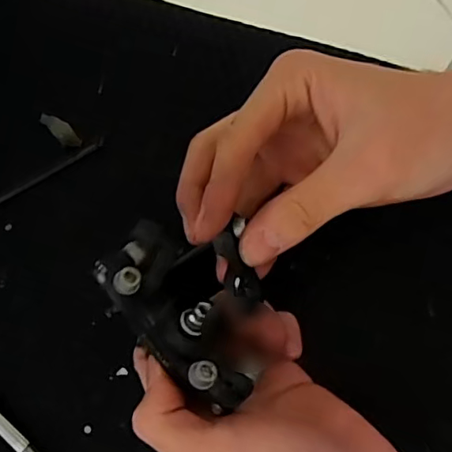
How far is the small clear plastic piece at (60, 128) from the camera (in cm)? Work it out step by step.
Opposite edges: (44, 113), (76, 147)
Physical span ≈ 2.8 cm
Span in the image = √((76 − 44)² + (147 − 113)²) = 47 px
Focal length ≈ 540 px
Depth = focal length × physical span ÷ span in the image = 540 × 2.8 ÷ 47 = 32.2 cm
